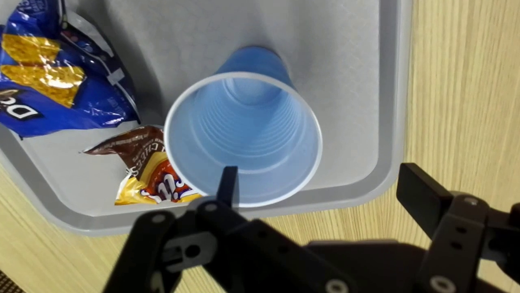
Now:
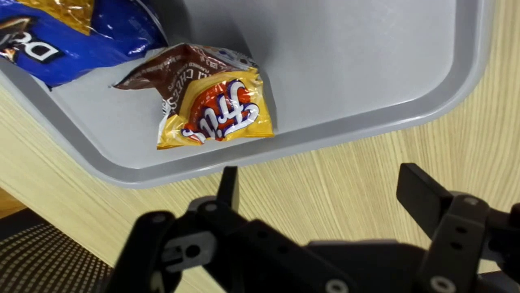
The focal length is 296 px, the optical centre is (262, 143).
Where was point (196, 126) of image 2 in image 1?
[154, 190]
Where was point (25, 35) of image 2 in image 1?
[10, 99]
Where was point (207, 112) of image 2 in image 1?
[166, 177]
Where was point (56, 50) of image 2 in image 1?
[36, 112]
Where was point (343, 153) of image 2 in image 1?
[287, 222]
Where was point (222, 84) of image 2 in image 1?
hidden
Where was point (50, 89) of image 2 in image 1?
[21, 139]
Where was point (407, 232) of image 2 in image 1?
out of view
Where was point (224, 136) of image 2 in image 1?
[179, 198]
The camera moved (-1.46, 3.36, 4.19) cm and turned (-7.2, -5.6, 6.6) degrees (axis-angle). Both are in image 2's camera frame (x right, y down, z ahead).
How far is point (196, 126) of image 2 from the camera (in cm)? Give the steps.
In image 1: (154, 190)
Lens distortion: small
Without the rotation = (154, 190) rotated by (7.2, 5.6, -6.6) degrees = (191, 162)
Disparity in y = 162 - 126 = 36 px
Pixels from centre = 162 - 143 = 19 px
Depth = (focal length × move down - pixels from centre × move ahead) / disparity = (296 × 3.36 - 19 × 4.19) / 36 = (994.56 - 79.61) / 36 = 914.95 / 36 = 25.4 cm
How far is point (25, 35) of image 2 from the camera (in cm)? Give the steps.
In image 1: (10, 99)
Lens distortion: small
Without the rotation = (10, 99) rotated by (7.2, 5.6, -6.6) degrees = (47, 91)
Disparity in y = 91 - 35 = 56 px
Pixels from centre = 91 - 143 = -52 px
Depth = (focal length × move down - pixels from centre × move ahead) / disparity = (296 × 3.36 - (-52) × 4.19) / 56 = (994.56 - (-217.88)) / 56 = 1212.44 / 56 = 21.7 cm
